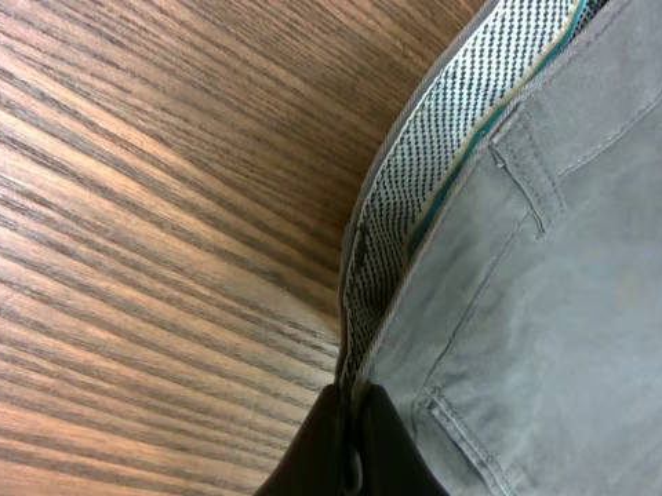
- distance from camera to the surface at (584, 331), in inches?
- 6.8 in
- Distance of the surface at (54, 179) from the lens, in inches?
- 3.9 in
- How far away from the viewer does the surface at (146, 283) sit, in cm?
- 11.4 cm
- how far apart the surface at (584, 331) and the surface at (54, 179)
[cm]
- 18.4 cm
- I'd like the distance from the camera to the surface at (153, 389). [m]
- 0.129 m
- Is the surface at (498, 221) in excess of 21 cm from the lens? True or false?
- false
